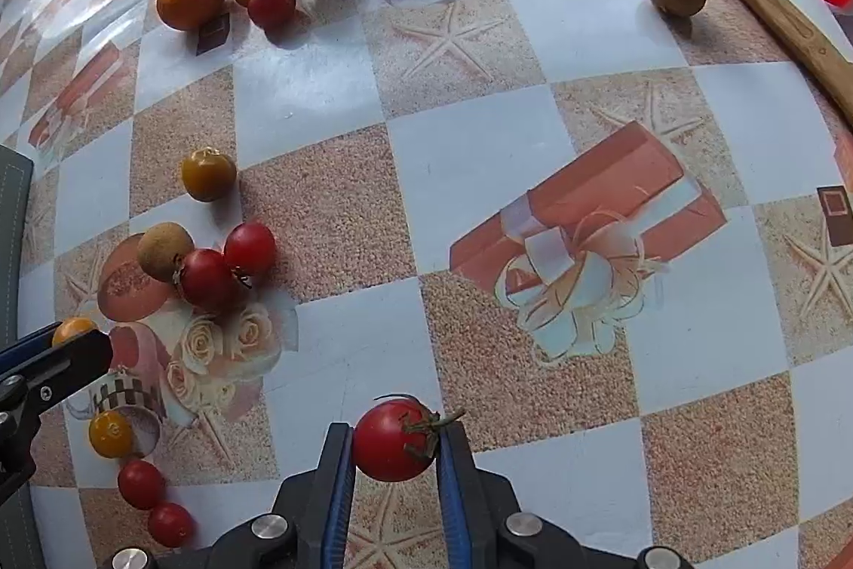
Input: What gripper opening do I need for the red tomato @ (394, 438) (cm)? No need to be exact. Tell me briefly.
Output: To grasp the red tomato @ (394, 438), the gripper must open about 2 cm.
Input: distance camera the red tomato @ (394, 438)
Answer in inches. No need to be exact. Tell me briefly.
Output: From the lens, the red tomato @ (394, 438) is about 4 in away.
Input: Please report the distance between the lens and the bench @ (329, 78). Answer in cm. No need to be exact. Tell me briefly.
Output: The distance between the lens and the bench @ (329, 78) is 18 cm.
